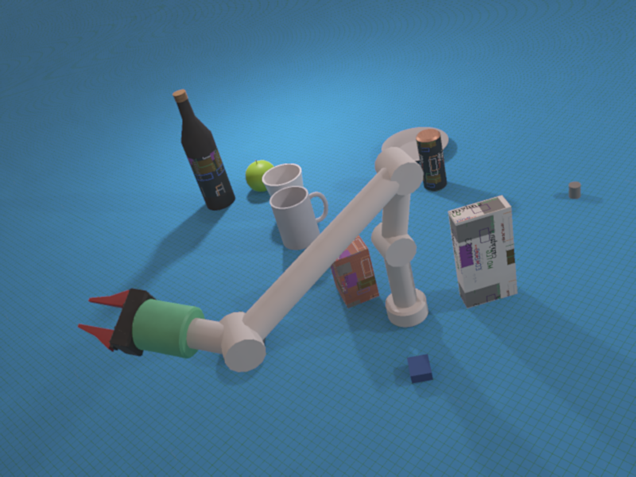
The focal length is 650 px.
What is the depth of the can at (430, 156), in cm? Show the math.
Real size ≈ 14.1 cm
Endpoints: (427, 129), (435, 191)
Size in the image = sqrt((435 - 427)^2 + (191 - 129)^2) = 63 px
Distance = focal length * real size / size in the image = 650 * 14.1 / 63 = 145.5 cm
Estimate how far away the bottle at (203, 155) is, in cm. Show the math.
Real size ≈ 30.6 cm
Endpoints: (177, 90), (224, 208)
Size in the image = sqrt((224 - 177)^2 + (208 - 90)^2) = 127 px
Distance = focal length * real size / size in the image = 650 * 30.6 / 127 = 156.6 cm
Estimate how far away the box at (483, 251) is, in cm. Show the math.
Real size ≈ 10.0 cm
Endpoints: (454, 256), (514, 247)
Size in the image = sqrt((514 - 454)^2 + (256 - 247)^2) = 61 px
Distance = focal length * real size / size in the image = 650 * 10.0 / 61 = 106.6 cm
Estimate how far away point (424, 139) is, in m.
1.376
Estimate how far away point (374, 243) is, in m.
1.077
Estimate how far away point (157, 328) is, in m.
0.871
